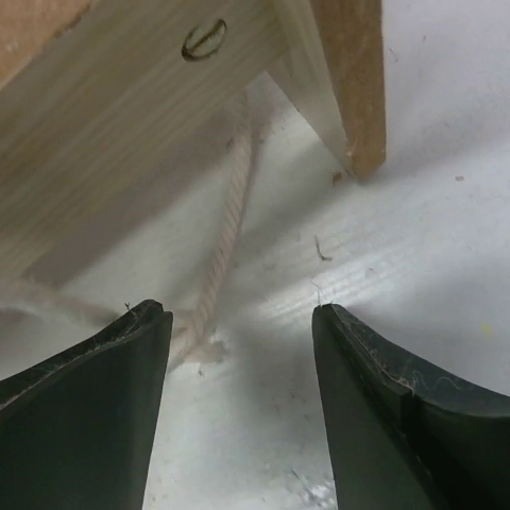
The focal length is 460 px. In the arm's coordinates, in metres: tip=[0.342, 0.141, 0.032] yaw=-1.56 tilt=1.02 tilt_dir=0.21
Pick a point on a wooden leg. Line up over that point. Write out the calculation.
Wooden leg: pixel (329, 73)
Spot straight below the gripper: (262, 310)
Offset right in the picture ≈ 0.037 m
Offset up in the picture ≈ 0.046 m
Picture right, in the arm's axes = (cos(yaw), sin(yaw)) = (cos(-1.56), sin(-1.56)) = (0.011, -1.000)
Picture up, in the arm's axes = (-sin(yaw), cos(yaw)) = (1.000, 0.011)
Move = offset right × picture right + offset up × picture up = 0.037 × (0.011, -1.000) + 0.046 × (1.000, 0.011) = (0.046, -0.036) m
New position = tip + move = (0.342, 0.141) + (0.046, -0.036) = (0.388, 0.105) m
Length of the move = √(0.046² + (-0.036)²) = 0.058 m
Lined up before the move (within 0.02 m)? 0.058 ≥ 0.02, so no
